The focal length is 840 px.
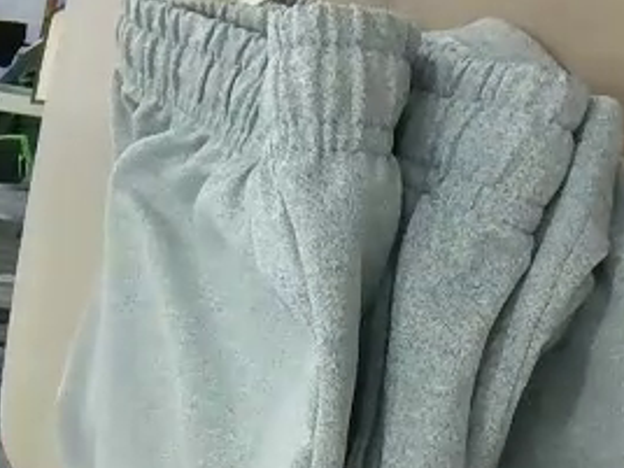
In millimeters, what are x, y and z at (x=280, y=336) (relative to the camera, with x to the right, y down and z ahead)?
(-8, 25, 203)

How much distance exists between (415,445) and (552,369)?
4.3cm

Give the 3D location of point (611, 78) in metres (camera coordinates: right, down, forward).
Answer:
(0.080, -0.043, 0.215)

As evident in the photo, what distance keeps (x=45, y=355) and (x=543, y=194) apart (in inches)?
22.13

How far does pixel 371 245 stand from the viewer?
192 mm

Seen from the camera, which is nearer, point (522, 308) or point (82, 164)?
point (522, 308)

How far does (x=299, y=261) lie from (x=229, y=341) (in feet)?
0.13

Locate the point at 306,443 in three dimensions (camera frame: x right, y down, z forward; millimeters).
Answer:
(-1, 48, 189)

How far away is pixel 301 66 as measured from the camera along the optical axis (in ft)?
0.62

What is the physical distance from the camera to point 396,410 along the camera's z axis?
0.624 ft

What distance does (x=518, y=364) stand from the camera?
0.18 metres

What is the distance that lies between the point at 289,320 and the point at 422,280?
0.03 m

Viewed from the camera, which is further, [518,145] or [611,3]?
[611,3]

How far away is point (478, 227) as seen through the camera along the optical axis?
186 mm

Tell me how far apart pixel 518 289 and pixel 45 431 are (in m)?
0.55

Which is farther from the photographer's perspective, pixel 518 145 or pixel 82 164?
pixel 82 164

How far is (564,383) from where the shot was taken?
0.20 m

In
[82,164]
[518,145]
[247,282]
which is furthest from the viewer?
[82,164]

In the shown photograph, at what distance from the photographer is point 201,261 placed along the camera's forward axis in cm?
22.8

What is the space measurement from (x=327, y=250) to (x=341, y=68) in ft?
0.14

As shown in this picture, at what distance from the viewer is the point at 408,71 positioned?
0.655 feet

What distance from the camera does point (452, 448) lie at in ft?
0.61

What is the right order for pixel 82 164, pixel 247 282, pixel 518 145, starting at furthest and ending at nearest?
pixel 82 164 → pixel 247 282 → pixel 518 145
